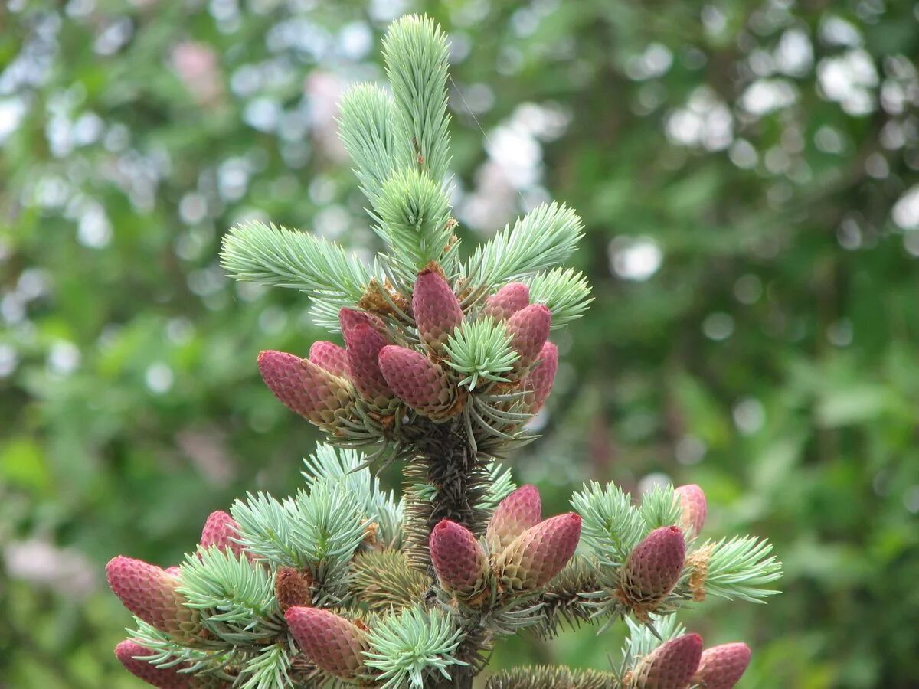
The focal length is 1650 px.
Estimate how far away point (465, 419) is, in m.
0.606
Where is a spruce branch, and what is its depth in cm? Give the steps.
Pixel: (420, 90)
Endpoints: (409, 14), (435, 180)
Apparent size = √((435 − 409)² + (180 − 14)²) = 168 px
True size ≈ 6.5 cm
Depth = focal length × true size / apparent size = 1650 × 6.5 / 168 = 63.8 cm
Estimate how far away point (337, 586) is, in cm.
62.1
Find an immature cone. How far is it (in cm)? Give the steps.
Pixel: (152, 596)
Endpoints: (109, 560), (197, 634)
Apparent size = √((197 − 109)² + (634 − 560)²) = 115 px
True size ≈ 4.1 cm
Depth = focal length × true size / apparent size = 1650 × 4.1 / 115 = 58.8 cm
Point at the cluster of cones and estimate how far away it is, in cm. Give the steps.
Pixel: (407, 367)
Endpoints: (269, 386), (547, 331)
Apparent size = √((547 − 269)² + (386 − 331)²) = 283 px
True size ≈ 10.3 cm
Depth = focal length × true size / apparent size = 1650 × 10.3 / 283 = 60.1 cm
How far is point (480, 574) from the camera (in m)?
0.581
